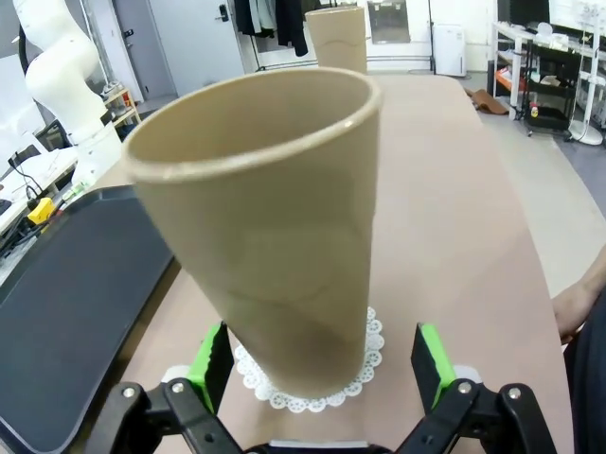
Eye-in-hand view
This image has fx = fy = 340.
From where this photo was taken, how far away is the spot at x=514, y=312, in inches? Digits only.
7.9

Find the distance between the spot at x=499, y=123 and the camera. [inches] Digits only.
88.4

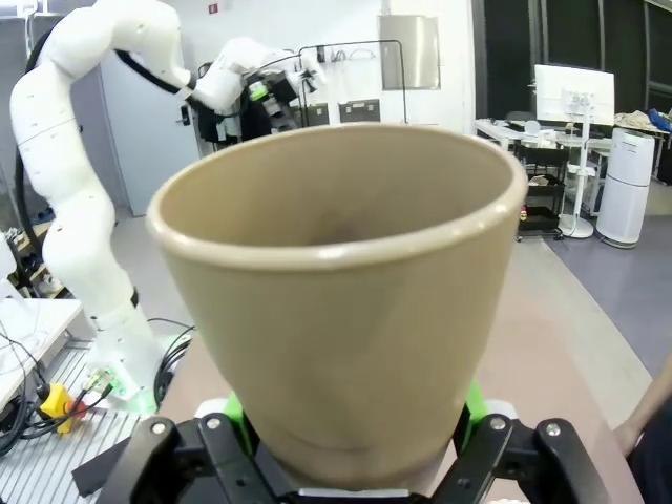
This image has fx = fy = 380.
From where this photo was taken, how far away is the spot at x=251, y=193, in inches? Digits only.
4.1

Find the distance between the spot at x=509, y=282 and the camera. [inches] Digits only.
25.5

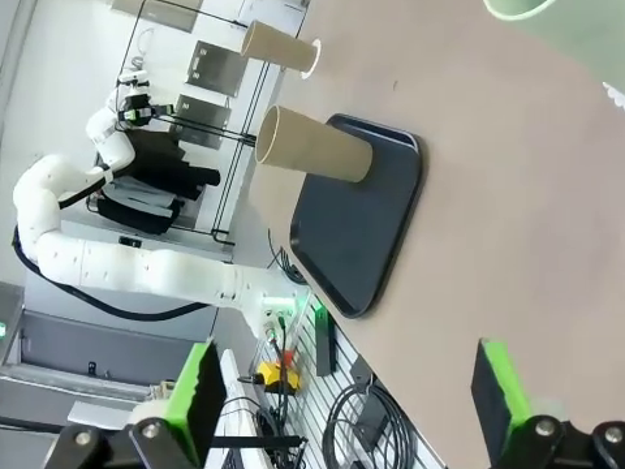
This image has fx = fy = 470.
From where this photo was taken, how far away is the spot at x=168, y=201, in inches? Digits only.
168.2

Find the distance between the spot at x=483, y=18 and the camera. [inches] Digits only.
19.8

